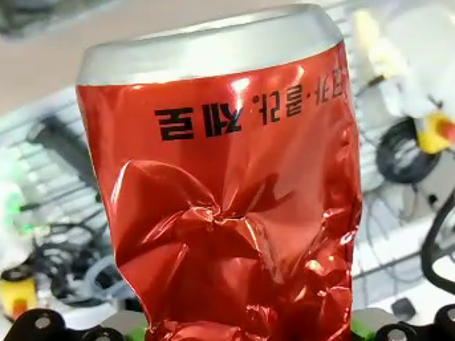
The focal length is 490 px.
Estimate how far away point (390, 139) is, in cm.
90.1
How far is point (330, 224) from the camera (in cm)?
10.1
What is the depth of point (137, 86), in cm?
8.5
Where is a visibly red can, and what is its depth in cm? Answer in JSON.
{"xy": [220, 122], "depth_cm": 8.5}
